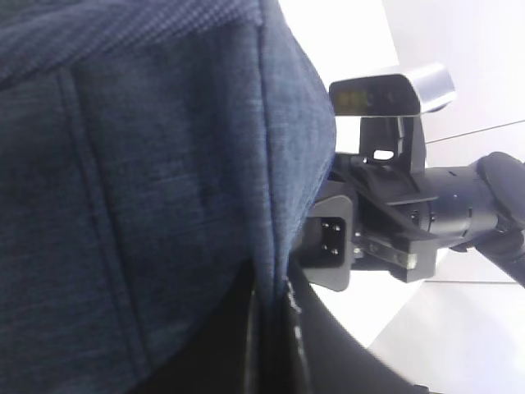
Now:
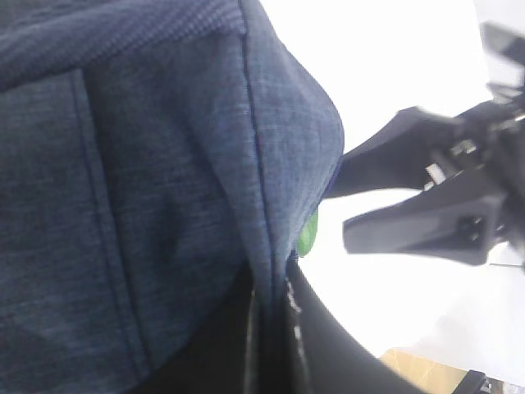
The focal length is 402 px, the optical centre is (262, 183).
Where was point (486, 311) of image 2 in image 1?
[431, 327]
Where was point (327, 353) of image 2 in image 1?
on the gripper
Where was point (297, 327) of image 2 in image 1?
on the gripper
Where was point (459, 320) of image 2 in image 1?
[408, 337]
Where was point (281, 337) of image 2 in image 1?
on the gripper
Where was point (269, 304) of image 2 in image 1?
on the gripper
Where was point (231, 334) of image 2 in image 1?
on the gripper
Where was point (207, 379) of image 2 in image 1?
on the gripper
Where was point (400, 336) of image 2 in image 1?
hidden
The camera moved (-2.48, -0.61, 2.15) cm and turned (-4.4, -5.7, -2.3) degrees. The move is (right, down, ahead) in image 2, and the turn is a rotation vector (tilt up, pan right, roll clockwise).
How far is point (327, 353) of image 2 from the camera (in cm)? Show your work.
Match in image 1: it moves with the camera, so can't triangulate
Depth ≈ 7.2 cm
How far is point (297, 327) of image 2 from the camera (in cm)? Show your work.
Match in image 1: it moves with the camera, so can't triangulate
Depth ≈ 8.1 cm
